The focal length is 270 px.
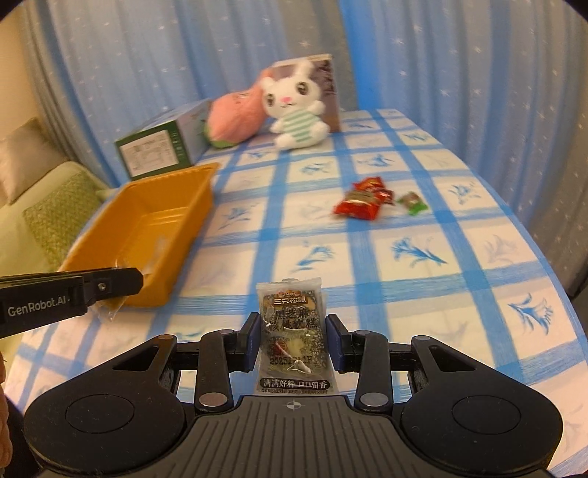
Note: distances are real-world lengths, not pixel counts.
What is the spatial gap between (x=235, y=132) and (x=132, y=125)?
787 mm

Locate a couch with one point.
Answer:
(55,206)

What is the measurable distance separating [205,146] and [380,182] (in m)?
0.505

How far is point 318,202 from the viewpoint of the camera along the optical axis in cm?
39.7

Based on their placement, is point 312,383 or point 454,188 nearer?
point 312,383

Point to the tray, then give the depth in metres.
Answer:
(184,180), 0.440 metres

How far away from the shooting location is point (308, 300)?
147 mm

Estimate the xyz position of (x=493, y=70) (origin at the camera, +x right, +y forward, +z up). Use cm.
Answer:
(54.3, 46.6, 50.2)

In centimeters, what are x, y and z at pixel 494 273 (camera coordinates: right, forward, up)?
(22.3, 24.4, -2.1)

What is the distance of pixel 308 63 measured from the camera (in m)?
0.477

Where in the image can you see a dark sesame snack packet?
(292, 331)

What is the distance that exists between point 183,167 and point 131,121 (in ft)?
2.386

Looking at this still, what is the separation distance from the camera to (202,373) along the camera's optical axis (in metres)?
0.068

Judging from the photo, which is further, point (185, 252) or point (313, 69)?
point (313, 69)

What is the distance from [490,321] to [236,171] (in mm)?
497

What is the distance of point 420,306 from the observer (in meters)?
0.242

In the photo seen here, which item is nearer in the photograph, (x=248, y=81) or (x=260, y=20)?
(x=260, y=20)

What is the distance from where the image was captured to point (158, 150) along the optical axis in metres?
0.578

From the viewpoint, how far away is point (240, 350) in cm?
9.2

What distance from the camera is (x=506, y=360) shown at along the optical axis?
0.576 feet
